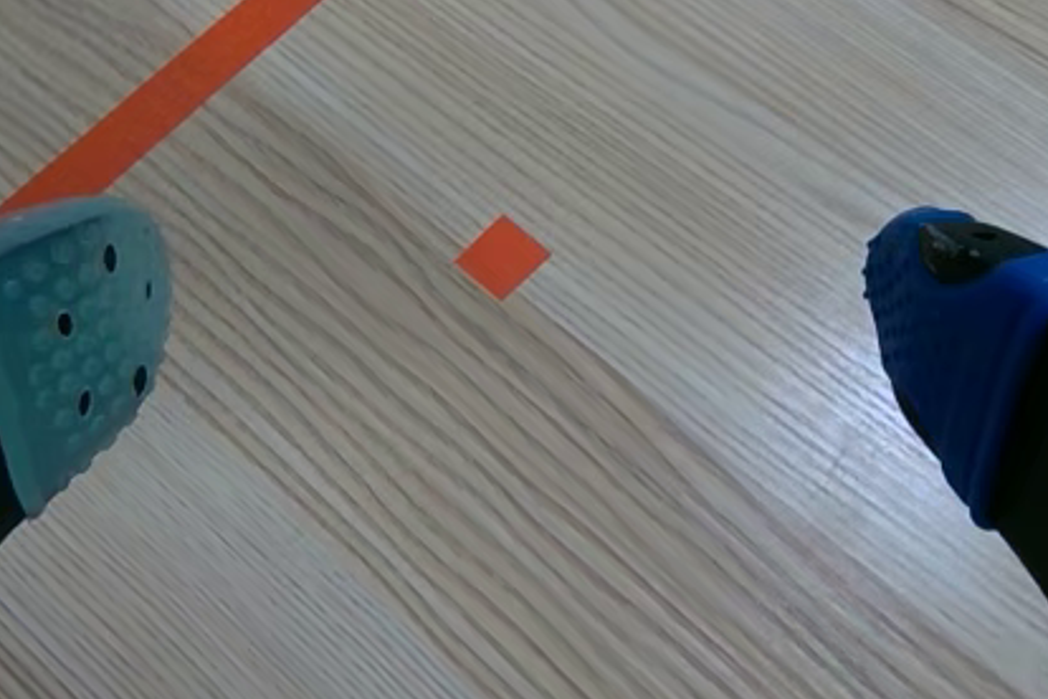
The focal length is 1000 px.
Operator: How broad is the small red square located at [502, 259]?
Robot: Around 2.0 cm across.
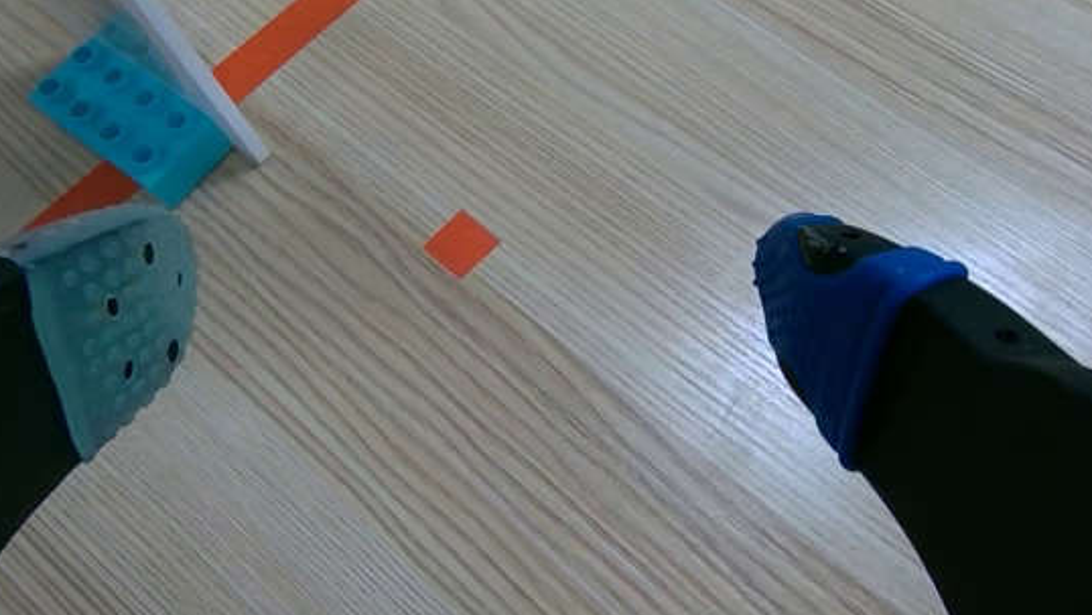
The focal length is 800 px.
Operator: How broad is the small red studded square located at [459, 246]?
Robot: Around 2.0 cm across.
